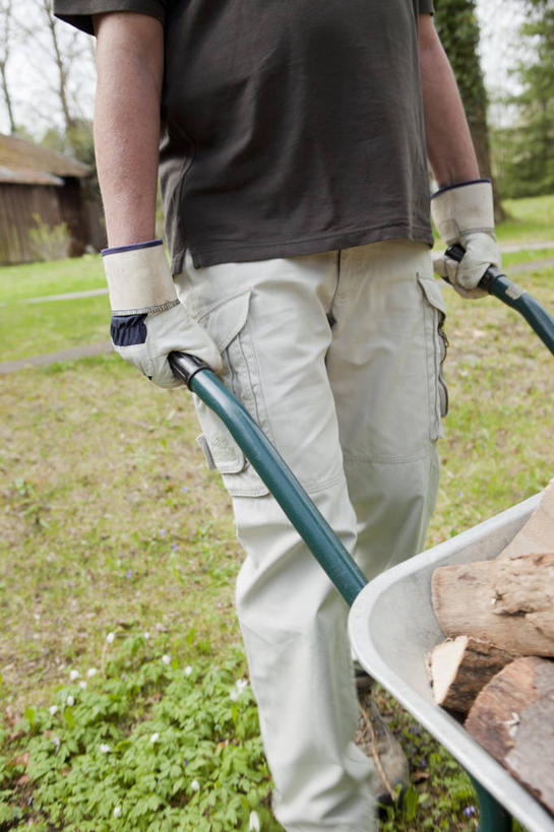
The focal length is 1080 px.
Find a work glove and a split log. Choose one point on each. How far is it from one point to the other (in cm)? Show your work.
Work glove: pixel (151, 313), depth ≈ 146.8 cm
Split log: pixel (464, 670), depth ≈ 110.5 cm
Offset across the image ≈ 54.1 cm
Depth offset = 146.8 - 110.5 = 36.3 cm
Straight-line distance = sqrt(offset across the image^2 + depth offset^2) = sqrt(54.1^2 + 36.3^2) = 65.1 cm
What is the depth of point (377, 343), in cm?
166.2
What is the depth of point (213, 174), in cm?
152.8
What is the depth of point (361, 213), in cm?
154.8
